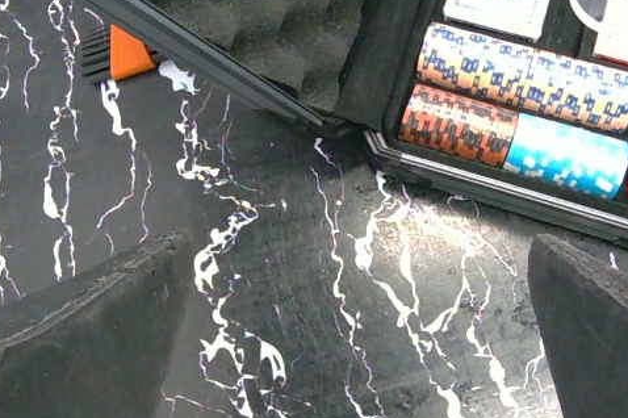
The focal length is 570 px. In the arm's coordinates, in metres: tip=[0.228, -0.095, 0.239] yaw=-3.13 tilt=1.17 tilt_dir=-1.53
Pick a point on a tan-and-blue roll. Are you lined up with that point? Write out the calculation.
Tan-and-blue roll: pixel (564, 88)
Where the gripper would land if it went straight down: (385, 303)
Gap right in the image ≈ 0.111 m
Gap up in the image ≈ 0.126 m
Image right, in the arm's axes = (cos(yaw), sin(yaw)) = (cos(-3.13), sin(-3.13)) = (-1.000, -0.012)
Image up, in the arm's axes = (-sin(yaw), cos(yaw)) = (0.012, -1.000)
Move = gap right × image right + gap up × image up = 0.111 × (-1.000, -0.012) + 0.126 × (0.012, -1.000) = (-0.109, -0.127) m
Goal = tip + move = (0.228, -0.095) + (-0.109, -0.127) = (0.119, -0.222) m
Length of the move = √((-0.109)² + (-0.127)²) = 0.167 m
Lined up (within 0.02 m)? 0.167 ≥ 0.02, so no
